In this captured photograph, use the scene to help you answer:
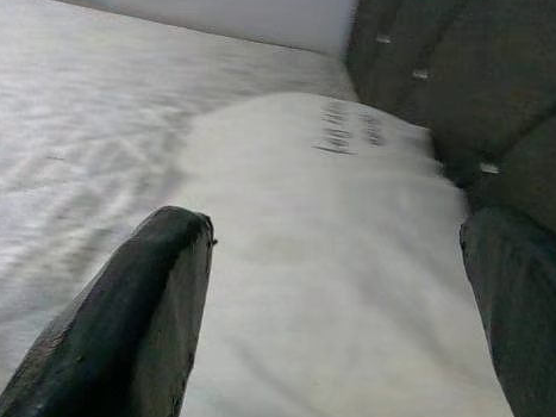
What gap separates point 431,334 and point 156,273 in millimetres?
224

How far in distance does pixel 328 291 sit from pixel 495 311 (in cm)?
20.0

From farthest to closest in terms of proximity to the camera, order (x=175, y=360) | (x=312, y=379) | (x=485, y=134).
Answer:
(x=485, y=134), (x=312, y=379), (x=175, y=360)

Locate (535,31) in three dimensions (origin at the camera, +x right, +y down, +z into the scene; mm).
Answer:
(229, -157, 413)

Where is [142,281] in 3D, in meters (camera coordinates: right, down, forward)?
(-0.019, 0.010, 0.069)

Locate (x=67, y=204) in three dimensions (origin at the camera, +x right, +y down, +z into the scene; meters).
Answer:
(-0.247, -0.005, 0.581)

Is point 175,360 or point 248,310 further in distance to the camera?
point 248,310

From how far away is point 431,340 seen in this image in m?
0.259

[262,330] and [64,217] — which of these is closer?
[262,330]

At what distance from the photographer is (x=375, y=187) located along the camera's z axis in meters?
0.384

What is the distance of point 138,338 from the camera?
0.206ft

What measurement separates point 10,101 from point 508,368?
844mm

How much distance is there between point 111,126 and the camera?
75.8 centimetres

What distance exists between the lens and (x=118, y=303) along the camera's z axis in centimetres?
6.5

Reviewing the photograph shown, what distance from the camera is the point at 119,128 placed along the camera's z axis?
2.491 feet

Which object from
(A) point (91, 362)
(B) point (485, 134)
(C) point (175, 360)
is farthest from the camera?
(B) point (485, 134)

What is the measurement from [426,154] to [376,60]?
0.491m

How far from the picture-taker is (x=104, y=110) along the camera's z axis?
31.69 inches

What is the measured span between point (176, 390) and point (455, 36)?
1.970ft

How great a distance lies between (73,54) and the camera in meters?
0.988

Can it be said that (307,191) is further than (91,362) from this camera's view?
Yes

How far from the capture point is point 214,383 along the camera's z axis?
252 mm

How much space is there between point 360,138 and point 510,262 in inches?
15.45
